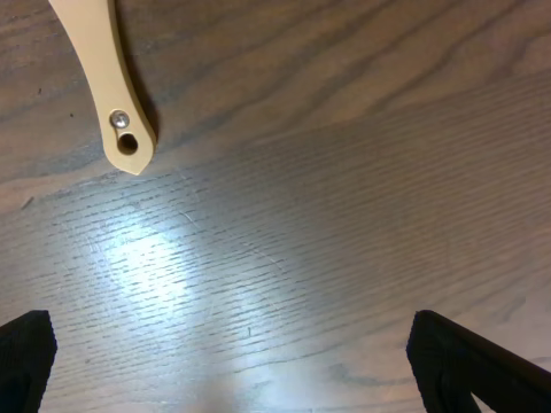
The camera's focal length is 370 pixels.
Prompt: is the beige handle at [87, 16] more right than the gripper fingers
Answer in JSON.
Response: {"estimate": false}

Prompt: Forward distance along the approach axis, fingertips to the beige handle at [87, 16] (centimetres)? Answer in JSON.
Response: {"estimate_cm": 10.9}

